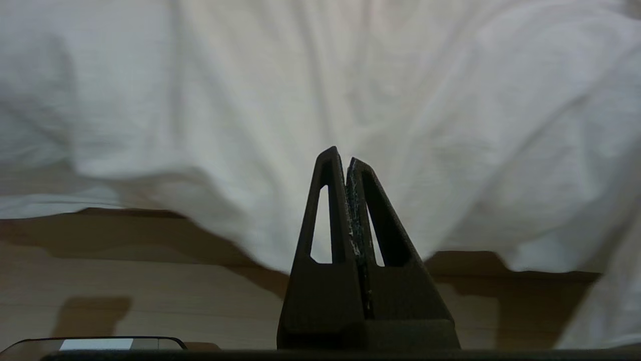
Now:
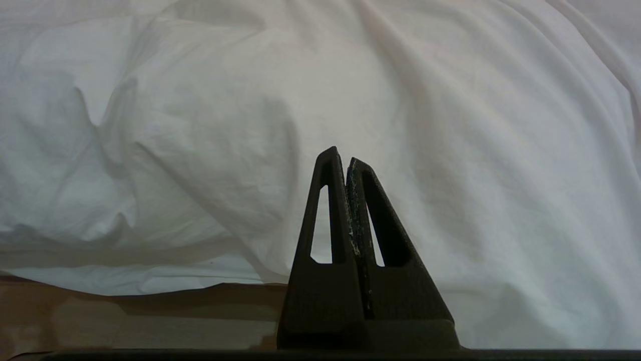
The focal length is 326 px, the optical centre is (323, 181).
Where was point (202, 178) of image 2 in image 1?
[13, 101]
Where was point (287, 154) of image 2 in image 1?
[69, 79]
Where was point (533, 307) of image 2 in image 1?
[216, 183]
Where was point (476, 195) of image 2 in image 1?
[191, 104]
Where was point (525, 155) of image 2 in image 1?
[233, 74]
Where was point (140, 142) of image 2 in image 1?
out of view
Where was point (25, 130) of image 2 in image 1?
out of view
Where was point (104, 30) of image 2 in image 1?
out of view
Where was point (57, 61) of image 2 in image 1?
out of view
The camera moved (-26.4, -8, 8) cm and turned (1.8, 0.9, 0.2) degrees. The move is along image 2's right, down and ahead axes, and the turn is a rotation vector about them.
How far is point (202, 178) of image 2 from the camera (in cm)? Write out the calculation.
In image 1: (13, 101)
Lens distortion: small
Corrected for the turn = (13, 101) rotated by (-1.8, -0.9, -0.2) degrees = (5, 112)
Shift in x = 5 - 202 = -197 px
Pixels from centre = 5 - 323 = -318 px
Depth = (focal length * move right - pixels from centre * move ahead) / shift = (326 * (-26.4) - (-318) * 8) / (-197) = (-8606.4 - (-2544)) / (-197) = -6062.4 / (-197) = 30.8 cm
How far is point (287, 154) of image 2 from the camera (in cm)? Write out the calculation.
In image 1: (69, 79)
Lens distortion: small
Corrected for the turn = (69, 79) rotated by (-1.8, -0.9, -0.2) degrees = (63, 90)
Shift in x = 63 - 287 = -224 px
Pixels from centre = 63 - 323 = -260 px
Depth = (focal length * move right - pixels from centre * move ahead) / shift = (326 * (-26.4) - (-260) * 8) / (-224) = (-8606.4 - (-2080)) / (-224) = -6526.4 / (-224) = 29.1 cm
